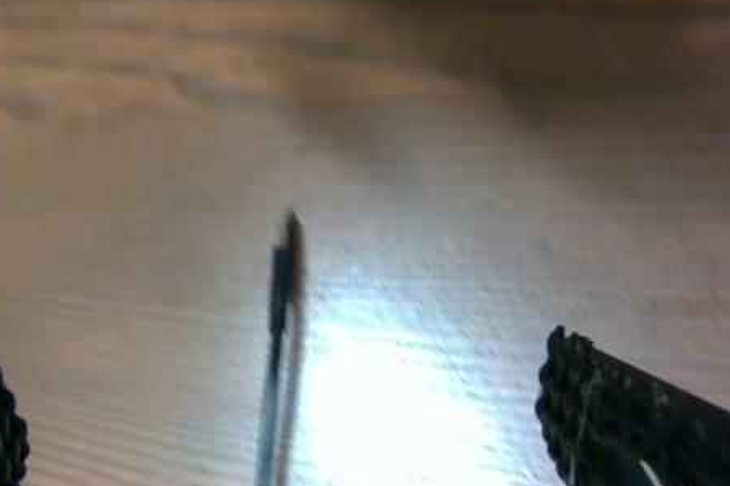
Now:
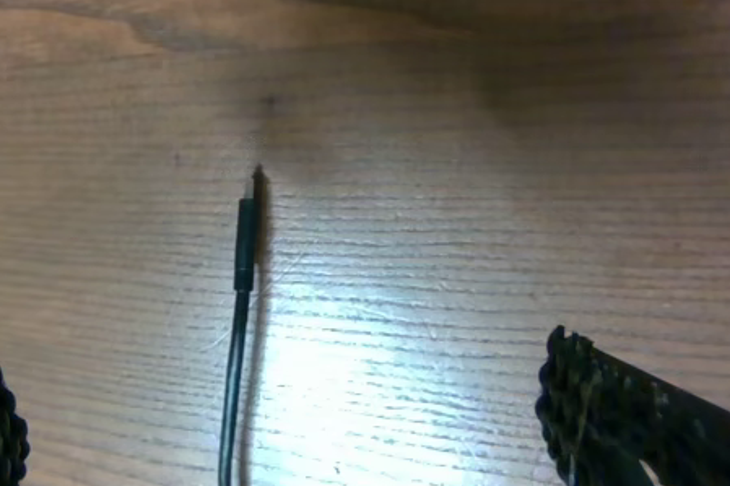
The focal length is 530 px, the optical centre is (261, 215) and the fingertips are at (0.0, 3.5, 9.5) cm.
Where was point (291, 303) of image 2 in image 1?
[325, 342]
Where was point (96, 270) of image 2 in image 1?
[142, 307]
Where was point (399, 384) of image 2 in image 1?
[431, 424]
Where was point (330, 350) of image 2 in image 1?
[364, 387]
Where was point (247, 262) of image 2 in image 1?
[282, 304]
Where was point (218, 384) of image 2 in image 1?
[256, 417]
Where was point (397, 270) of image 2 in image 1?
[427, 313]
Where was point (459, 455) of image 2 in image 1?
out of view
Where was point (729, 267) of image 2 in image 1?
out of view
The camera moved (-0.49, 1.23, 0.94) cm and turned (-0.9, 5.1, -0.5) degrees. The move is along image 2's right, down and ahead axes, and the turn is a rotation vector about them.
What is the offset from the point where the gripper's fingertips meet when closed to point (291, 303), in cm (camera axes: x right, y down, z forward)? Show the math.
Same point in image 1: (325, 342)
Lens distortion: small
Corrected for the turn = (325, 342) rotated by (0.9, -5.1, 0.5) degrees = (276, 333)
Shift in y = 333 − 303 = 30 px
Pixels from centre = 333 − 215 = 118 px
Depth = (focal length × move down − pixels from centre × move ahead) ÷ shift = (530 × 1.23 − 118 × 0.94) ÷ 30 = (651.9 − 110.92) ÷ 30 = 540.98 ÷ 30 = 18.0 cm
Right of the camera = (x − centre x) × depth ÷ focal length = (291 − 261) × 18.0 ÷ 530 = 1.0 cm
Down from the camera = (y − centre y) × depth ÷ focal length = (303 − 215) × 18.0 ÷ 530 = 3.0 cm
From the fingertips = (right, down, depth) − fingertips = (1.0, 3.0, 18.0) − (0.0, 3.5, 9.5) = (1.0, -0.5, 8.5) cm
Would closing now pinch that exact spot? no
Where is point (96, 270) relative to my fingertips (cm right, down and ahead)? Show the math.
Same point in image 1: (142, 307)
Lens distortion: small
Corrected for the turn = (142, 307) rotated by (0.9, -5.1, 0.5) degrees = (91, 299)
Shift in y = 299 − 270 = 29 px
Pixels from centre = 299 − 215 = 84 px
Depth = (focal length × move down − pixels from centre × move ahead) ÷ shift = (530 × 1.23 − 84 × 0.94) ÷ 29 = (651.9 − 78.96) ÷ 29 = 572.94 ÷ 29 = 19.8 cm
Right of the camera = (x − centre x) × depth ÷ focal length = (96 − 261) × 19.8 ÷ 530 = -6.2 cm
Down from the camera = (y − centre y) × depth ÷ focal length = (270 − 215) × 19.8 ÷ 530 = 2.1 cm
From the fingertips = (right, down, depth) − fingertips = (-6.2, 2.1, 19.8) − (0.0, 3.5, 9.5) = (-6.2, -1.4, 10.3) cm
Would closing now pinch that exact spot? no
